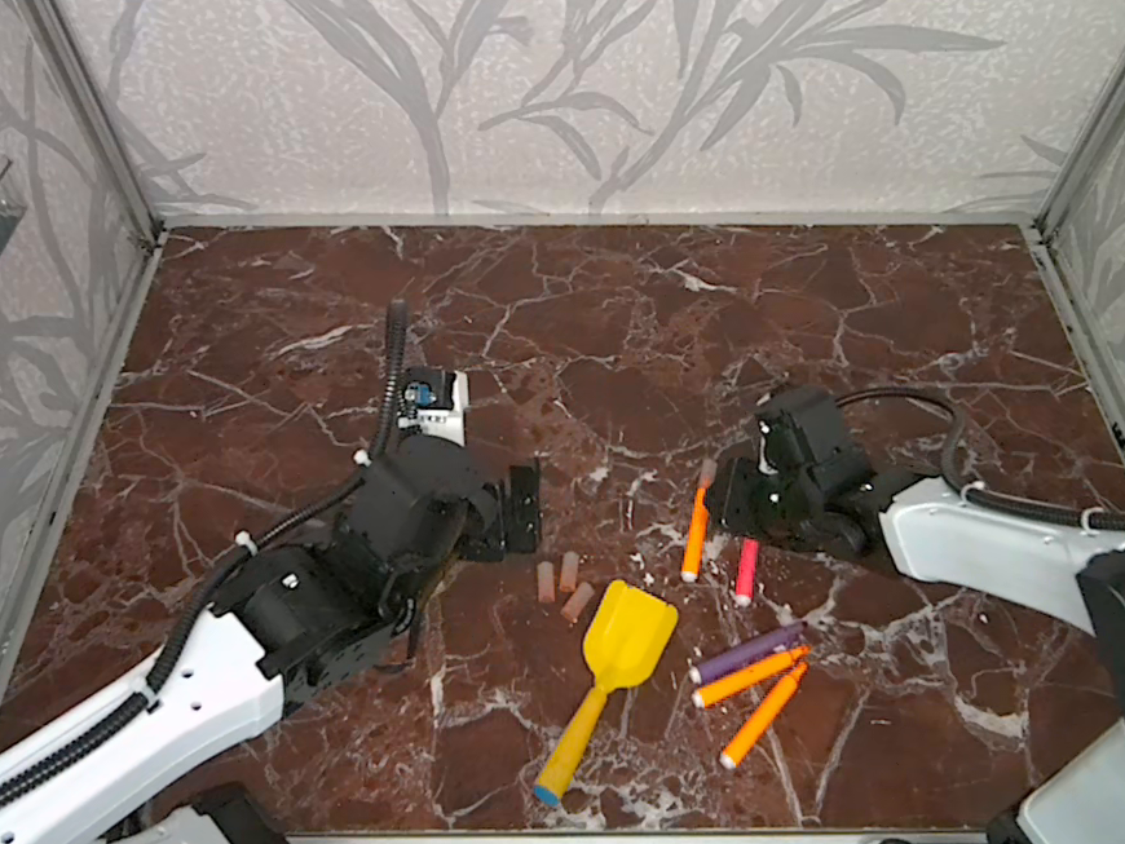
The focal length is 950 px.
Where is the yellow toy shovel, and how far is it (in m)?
(629, 637), 0.882 m
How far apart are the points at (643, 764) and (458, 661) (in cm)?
18.8
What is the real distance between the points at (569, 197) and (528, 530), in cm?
64.0
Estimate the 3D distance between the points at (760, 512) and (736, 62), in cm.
53.8
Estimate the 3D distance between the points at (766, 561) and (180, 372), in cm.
68.1
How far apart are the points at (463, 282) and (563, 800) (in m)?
0.599
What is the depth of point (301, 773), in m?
0.817
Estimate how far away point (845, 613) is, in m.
0.907
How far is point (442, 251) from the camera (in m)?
1.216
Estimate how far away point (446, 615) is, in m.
0.907
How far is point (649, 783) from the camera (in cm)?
81.1
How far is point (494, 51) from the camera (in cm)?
109.1
